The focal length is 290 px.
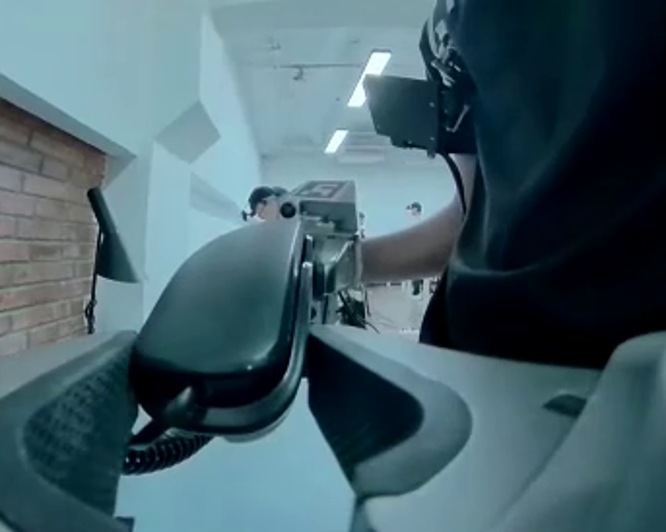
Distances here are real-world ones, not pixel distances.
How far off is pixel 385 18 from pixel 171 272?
1.477 metres

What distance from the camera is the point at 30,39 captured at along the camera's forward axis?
0.234m

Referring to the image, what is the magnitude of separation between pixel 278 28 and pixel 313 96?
8.761 feet

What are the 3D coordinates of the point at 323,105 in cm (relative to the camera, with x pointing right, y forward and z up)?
(-2.1, 380.9, 220.7)

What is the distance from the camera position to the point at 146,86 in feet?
2.390

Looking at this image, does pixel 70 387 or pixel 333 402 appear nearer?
pixel 70 387

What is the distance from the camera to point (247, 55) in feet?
7.924

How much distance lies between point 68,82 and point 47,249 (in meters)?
0.448

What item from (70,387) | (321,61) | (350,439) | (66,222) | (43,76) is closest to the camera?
(70,387)

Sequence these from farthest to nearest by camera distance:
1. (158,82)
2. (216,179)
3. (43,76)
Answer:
1. (216,179)
2. (158,82)
3. (43,76)

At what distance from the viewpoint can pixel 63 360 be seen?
2.57 inches

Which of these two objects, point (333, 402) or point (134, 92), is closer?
point (333, 402)

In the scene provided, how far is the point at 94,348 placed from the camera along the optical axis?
7.8cm

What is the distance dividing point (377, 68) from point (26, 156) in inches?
125.82

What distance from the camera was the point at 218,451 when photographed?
0.501 meters

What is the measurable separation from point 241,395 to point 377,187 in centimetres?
495.5

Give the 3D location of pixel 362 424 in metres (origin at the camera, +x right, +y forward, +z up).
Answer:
(0.012, 0.103, -0.053)

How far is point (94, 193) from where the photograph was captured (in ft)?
1.942

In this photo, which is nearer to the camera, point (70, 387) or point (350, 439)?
point (70, 387)

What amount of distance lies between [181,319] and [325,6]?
141.5cm

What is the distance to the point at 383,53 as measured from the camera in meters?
2.471

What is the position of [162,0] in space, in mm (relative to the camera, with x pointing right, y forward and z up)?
(-587, 697, 1020)

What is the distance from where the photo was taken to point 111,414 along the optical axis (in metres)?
0.083
